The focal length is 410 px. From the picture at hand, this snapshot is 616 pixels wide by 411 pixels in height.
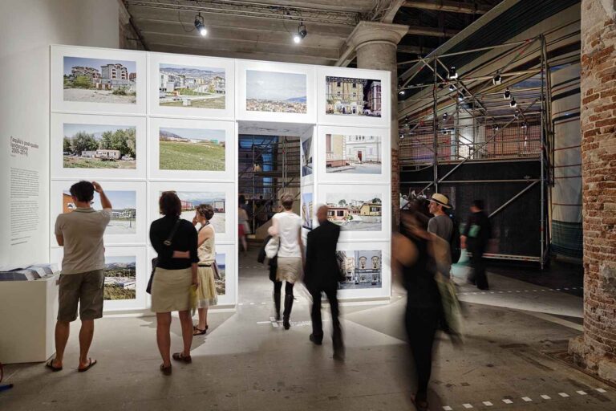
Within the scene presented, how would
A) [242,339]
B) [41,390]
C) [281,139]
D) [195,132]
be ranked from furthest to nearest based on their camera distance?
[281,139], [195,132], [242,339], [41,390]

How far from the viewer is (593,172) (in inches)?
144

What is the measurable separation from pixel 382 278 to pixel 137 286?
137 inches

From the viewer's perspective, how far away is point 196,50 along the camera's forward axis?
1188 centimetres

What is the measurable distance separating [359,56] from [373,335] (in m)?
7.15

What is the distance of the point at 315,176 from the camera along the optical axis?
596 centimetres

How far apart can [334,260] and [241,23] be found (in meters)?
8.02

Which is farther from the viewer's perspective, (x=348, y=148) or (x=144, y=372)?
(x=348, y=148)

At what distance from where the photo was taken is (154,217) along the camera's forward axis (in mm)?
5391

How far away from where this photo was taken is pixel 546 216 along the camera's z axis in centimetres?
888

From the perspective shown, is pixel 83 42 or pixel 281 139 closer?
pixel 83 42

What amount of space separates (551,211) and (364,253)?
7100 mm

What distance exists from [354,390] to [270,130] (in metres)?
4.11

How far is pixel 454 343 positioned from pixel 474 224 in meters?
4.17

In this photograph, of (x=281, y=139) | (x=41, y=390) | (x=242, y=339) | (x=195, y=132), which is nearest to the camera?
(x=41, y=390)

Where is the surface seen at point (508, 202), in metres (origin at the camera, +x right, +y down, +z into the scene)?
(4.48, -0.06, 9.12)

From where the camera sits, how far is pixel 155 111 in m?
5.41

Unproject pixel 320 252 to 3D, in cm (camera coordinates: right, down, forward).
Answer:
(12, 46, 398)

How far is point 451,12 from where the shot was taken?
1169 centimetres

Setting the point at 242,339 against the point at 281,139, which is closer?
the point at 242,339

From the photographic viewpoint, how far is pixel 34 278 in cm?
382

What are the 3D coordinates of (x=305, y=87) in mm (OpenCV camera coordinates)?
(-29, -1715, 5945)

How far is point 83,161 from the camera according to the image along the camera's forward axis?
17.0 ft
